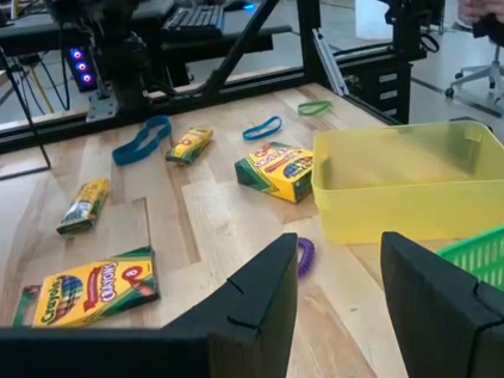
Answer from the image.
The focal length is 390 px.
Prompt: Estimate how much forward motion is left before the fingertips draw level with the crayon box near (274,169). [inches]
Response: 13.3 in

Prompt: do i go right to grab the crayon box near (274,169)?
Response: No

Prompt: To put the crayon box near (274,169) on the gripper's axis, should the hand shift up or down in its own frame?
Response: Down

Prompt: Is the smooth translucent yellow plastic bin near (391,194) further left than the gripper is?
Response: No

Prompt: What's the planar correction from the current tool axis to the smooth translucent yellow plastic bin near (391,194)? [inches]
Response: 2.5 in right; 2.8 in down

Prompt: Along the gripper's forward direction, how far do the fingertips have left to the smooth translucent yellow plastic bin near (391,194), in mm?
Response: 212 mm

